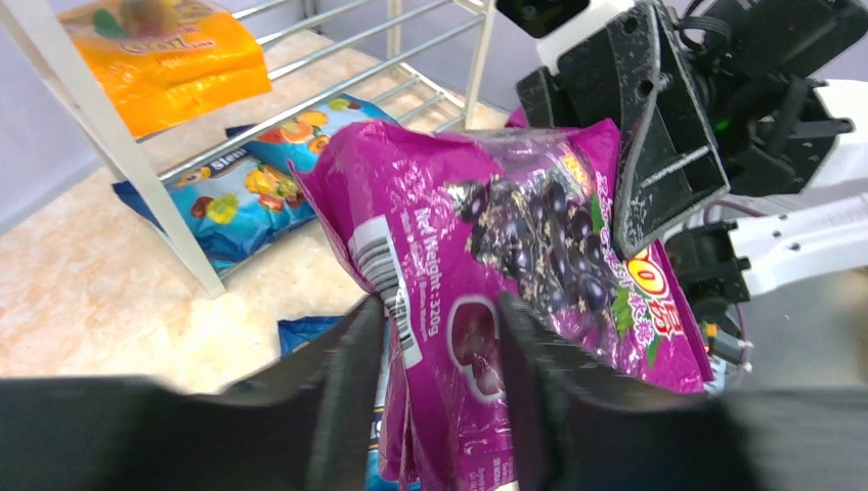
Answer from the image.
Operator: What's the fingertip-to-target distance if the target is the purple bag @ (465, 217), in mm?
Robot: About 30 mm straight-line.
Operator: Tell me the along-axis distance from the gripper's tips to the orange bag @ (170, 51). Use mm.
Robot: 260 mm from the fingertips.
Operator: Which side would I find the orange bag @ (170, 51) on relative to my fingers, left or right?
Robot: For the orange bag @ (170, 51), it's left.
